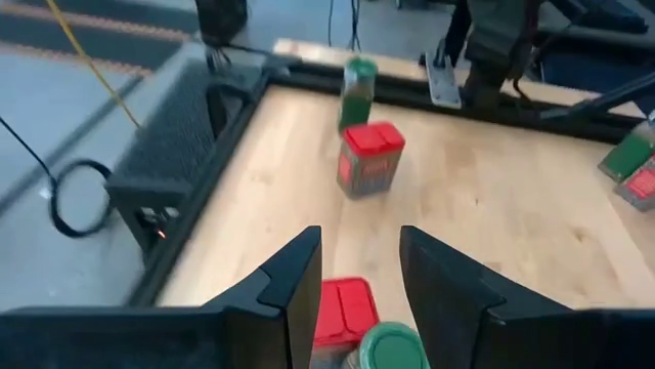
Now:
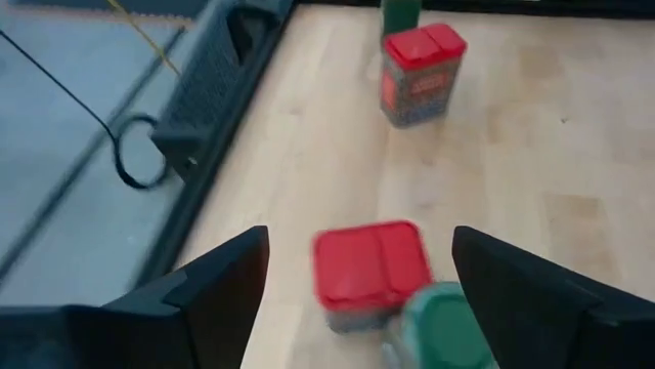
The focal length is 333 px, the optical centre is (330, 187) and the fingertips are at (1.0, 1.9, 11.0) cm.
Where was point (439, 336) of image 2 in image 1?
[386, 362]
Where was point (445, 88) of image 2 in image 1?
[389, 171]
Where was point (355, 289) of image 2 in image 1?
[321, 331]
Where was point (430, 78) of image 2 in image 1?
[377, 163]
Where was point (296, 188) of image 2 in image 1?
[263, 248]
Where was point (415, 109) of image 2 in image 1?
[364, 185]
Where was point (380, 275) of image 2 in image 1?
[339, 319]
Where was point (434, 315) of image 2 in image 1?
[382, 346]
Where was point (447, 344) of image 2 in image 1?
[392, 366]
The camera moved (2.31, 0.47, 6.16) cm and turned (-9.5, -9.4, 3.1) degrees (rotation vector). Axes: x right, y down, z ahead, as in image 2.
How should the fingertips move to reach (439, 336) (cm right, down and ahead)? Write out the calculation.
Match in image 1: (386, 362)
Lens distortion: small
Without the rotation = (386, 362) rotated by (9.5, 9.4, -3.1) degrees = (446, 298)
Disparity in y = 298 - 336 = -38 px
Pixels from centre = 298 - 187 = 111 px
Depth = (focal length * move down - pixels from centre * move ahead) / disparity = (333 * 0.47 - 111 * 6.16) / (-38) = (156.51 - 683.76) / (-38) = -527.25 / (-38) = 13.9 cm
Right of the camera = (x - centre x) * depth / focal length = (439 - 330) * 13.9 / 333 = 4.5 cm
Down from the camera = (y - centre y) * depth / focal length = (336 - 187) * 13.9 / 333 = 6.2 cm
From the fingertips = (right, down, depth) - fingertips = (4.5, 6.2, 13.9) - (1.0, 1.9, 11.0) = (3.5, 4.3, 2.9) cm
Is that point where the fingertips would close? no
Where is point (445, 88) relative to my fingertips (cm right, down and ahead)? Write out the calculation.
Match in image 1: (389, 171)
Lens distortion: small
Without the rotation = (389, 171) rotated by (9.5, 9.4, -3.1) degrees = (447, 108)
Disparity in y = 108 - 88 = 20 px
Pixels from centre = 108 - 187 = -79 px
Depth = (focal length * move down - pixels from centre * move ahead) / disparity = (333 * 0.47 - (-79) * 6.16) / 20 = (156.51 - (-486.64)) / 20 = 643.15 / 20 = 32.2 cm
Right of the camera: about 11.3 cm
Down from the camera: about -9.6 cm
From the fingertips = (right, down, depth) - fingertips = (11.3, -9.6, 32.2) - (1.0, 1.9, 11.0) = (10.3, -11.5, 21.2) cm
Is that point where the fingertips would close? no
